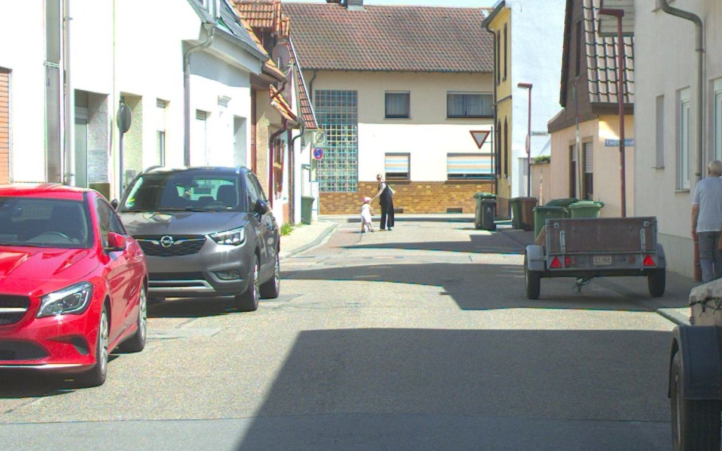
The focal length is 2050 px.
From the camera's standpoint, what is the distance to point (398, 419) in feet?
40.5

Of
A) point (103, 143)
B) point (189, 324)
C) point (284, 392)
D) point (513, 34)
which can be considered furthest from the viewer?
point (513, 34)

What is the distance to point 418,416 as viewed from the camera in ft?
41.3

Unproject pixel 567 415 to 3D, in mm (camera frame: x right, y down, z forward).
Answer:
(1286, 1178, 12779)

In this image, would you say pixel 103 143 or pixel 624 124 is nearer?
pixel 103 143

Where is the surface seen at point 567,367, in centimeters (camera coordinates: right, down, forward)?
(161, 110, 1593)

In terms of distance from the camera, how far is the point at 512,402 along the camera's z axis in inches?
528

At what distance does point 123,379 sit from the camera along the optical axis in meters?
14.9

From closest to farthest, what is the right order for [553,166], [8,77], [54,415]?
1. [54,415]
2. [8,77]
3. [553,166]

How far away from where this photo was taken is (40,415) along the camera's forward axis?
13158mm

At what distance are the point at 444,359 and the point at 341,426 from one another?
4.44 metres

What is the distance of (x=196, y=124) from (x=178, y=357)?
756 inches

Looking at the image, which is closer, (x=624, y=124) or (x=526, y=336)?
(x=526, y=336)

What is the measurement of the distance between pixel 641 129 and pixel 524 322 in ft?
50.0

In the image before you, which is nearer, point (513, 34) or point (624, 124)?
point (624, 124)

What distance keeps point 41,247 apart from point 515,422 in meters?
4.28

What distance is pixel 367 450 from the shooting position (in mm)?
10950

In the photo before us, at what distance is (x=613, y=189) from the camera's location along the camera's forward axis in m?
42.8

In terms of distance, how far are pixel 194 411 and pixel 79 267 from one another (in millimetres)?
1941

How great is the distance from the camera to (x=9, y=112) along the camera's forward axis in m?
22.8

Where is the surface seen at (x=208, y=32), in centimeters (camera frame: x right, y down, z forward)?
(-269, -338, 3614)

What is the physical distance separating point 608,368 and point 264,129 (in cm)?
3005

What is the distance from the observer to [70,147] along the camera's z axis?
25842mm
